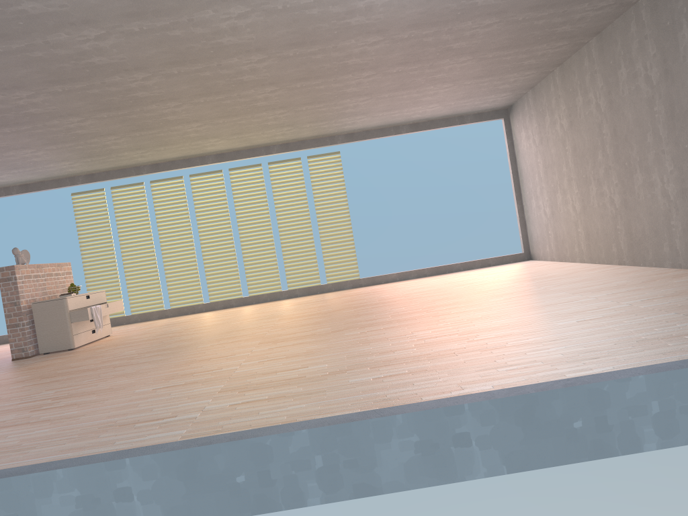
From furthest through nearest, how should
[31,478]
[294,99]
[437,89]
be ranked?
[437,89] > [294,99] > [31,478]

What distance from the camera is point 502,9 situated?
5.08m

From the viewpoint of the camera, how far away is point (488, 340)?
138 inches

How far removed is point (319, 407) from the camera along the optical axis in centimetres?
260

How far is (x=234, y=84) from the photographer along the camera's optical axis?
237 inches

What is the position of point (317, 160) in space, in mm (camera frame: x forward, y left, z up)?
(9591, 427, 1563)

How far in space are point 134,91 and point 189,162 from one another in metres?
3.86

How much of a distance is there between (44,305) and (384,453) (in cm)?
608

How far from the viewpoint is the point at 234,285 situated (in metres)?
9.62

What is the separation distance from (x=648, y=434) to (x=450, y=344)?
175cm

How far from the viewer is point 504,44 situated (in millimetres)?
6109

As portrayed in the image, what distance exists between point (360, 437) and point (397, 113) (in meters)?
7.30

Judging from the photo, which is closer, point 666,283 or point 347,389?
point 347,389

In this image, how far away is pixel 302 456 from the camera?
1.83m

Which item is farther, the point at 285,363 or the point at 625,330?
the point at 285,363

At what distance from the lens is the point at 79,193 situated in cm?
956

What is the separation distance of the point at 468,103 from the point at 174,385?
6.53 metres

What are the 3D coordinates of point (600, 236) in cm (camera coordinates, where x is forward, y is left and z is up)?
(695, -300, 25)

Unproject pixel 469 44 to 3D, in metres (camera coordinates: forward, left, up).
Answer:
(5.90, -1.25, 2.12)

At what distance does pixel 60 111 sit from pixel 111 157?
8.49ft

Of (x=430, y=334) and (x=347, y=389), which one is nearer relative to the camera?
(x=347, y=389)

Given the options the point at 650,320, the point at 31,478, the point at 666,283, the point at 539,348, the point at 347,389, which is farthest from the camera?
the point at 666,283

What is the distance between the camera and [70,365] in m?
5.41
